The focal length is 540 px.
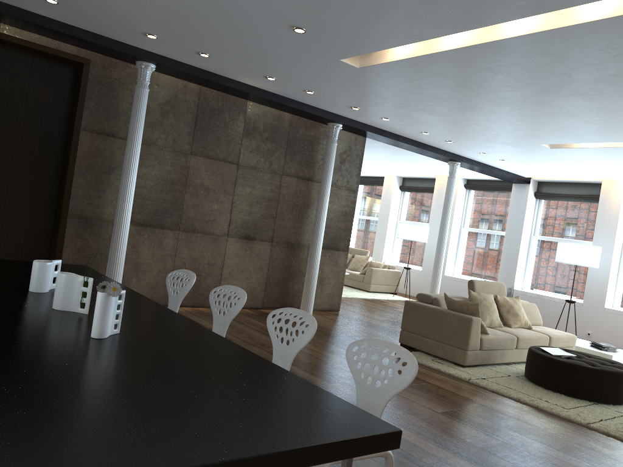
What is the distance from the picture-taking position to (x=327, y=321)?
7.78m

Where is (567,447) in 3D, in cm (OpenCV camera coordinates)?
(187, 156, 393)

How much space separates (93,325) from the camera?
7.10 ft

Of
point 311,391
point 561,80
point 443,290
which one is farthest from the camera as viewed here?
point 443,290

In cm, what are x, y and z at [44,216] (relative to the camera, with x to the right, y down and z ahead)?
(-308, -19, 622)

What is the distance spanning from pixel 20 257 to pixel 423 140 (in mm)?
6076

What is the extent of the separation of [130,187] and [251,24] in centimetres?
254

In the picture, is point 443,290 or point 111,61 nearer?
point 111,61

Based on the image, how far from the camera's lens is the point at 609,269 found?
985 centimetres

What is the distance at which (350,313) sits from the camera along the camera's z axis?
890 cm

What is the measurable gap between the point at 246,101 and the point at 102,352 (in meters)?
5.87

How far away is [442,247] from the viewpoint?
9.90m

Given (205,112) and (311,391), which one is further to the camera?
(205,112)

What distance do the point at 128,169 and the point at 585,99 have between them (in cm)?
498

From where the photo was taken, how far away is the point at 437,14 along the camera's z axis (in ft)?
13.0

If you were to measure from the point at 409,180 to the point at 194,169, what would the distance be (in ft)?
27.2

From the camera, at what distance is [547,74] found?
16.0ft

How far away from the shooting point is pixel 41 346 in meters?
1.94

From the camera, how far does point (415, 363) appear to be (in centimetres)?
231

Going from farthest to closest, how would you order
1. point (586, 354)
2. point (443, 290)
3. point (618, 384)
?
point (443, 290) → point (586, 354) → point (618, 384)

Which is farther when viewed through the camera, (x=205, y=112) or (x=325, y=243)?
(x=325, y=243)

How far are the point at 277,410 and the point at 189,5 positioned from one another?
3.91 meters

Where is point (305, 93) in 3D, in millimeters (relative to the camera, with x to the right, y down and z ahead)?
(-82, -1802, 6961)
